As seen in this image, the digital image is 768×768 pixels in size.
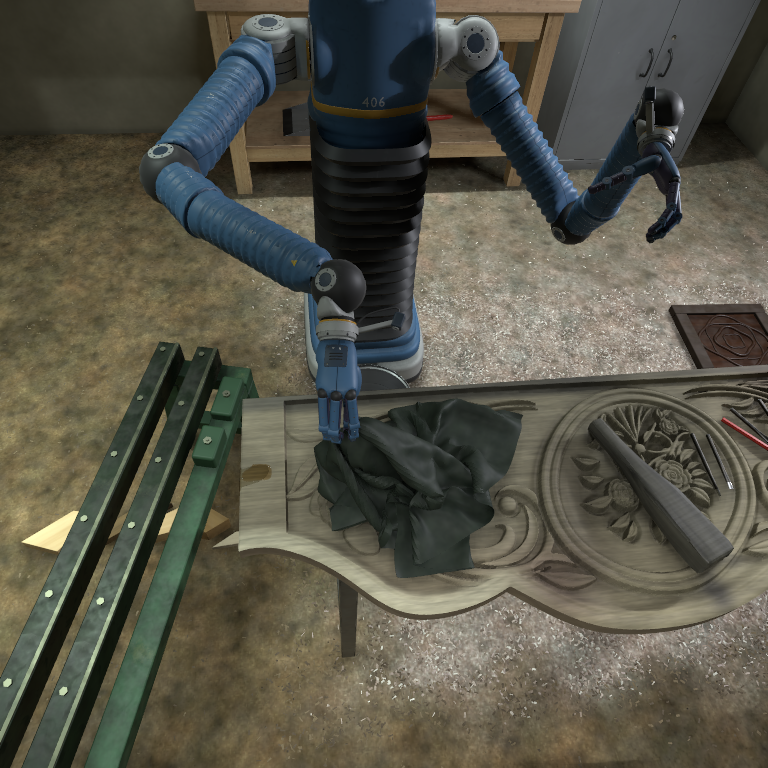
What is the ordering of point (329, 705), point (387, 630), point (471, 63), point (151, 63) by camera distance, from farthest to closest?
point (151, 63) → point (387, 630) → point (329, 705) → point (471, 63)

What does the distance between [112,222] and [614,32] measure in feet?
7.934

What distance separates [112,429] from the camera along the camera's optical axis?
2063 millimetres

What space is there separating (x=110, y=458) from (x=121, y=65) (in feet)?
7.771

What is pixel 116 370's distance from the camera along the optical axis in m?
2.218

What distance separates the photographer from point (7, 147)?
304.5cm

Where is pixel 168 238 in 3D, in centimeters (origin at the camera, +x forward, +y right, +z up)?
(268.2, -97.8, 66.0)

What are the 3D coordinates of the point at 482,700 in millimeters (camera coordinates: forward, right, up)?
(1606, 268, -860)

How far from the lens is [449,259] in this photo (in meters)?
2.689

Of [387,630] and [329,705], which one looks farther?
[387,630]

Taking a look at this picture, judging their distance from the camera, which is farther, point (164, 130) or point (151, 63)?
point (164, 130)

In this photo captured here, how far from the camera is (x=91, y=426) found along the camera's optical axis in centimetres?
206.6

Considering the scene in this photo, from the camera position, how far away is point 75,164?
9.796 feet

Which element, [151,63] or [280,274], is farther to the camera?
[151,63]

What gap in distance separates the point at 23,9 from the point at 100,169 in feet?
2.340

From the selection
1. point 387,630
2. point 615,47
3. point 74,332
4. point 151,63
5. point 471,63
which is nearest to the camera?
point 471,63

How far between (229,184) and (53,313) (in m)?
1.071

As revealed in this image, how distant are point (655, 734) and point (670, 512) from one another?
0.934 m

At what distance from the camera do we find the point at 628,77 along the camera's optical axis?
9.162ft

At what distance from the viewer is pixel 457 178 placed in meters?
3.076

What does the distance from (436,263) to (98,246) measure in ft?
4.946

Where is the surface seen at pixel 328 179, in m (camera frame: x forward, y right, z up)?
(1.585, -0.149, 0.548)

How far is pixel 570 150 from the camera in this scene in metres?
3.070
